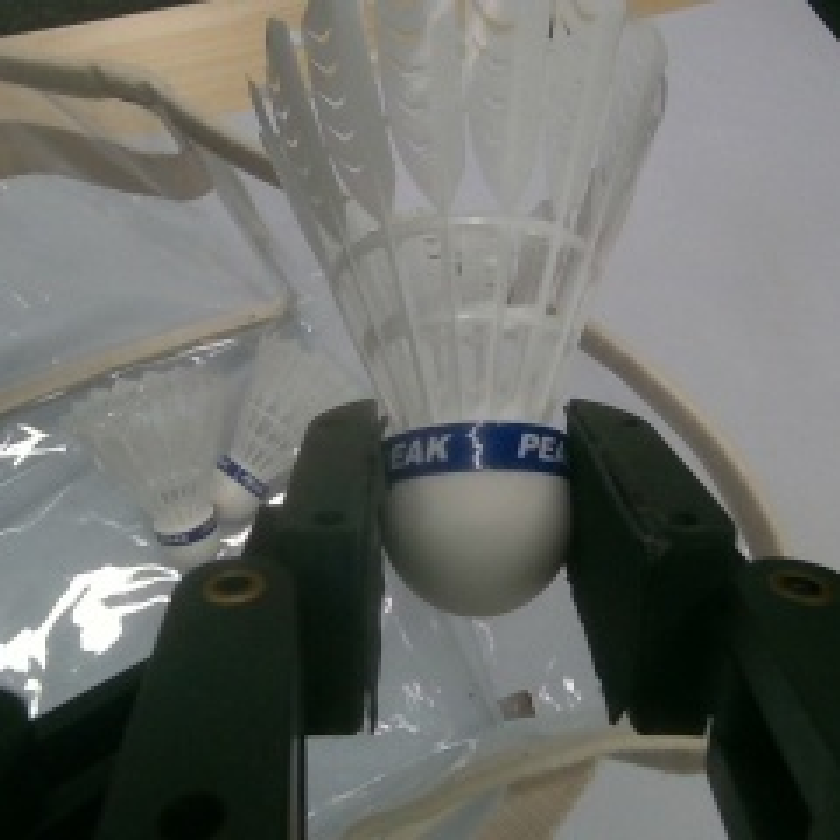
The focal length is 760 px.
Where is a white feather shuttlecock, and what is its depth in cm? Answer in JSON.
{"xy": [299, 383], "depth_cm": 32.3}
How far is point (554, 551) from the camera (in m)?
0.095
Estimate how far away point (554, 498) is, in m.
0.095
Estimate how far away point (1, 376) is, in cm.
33.8
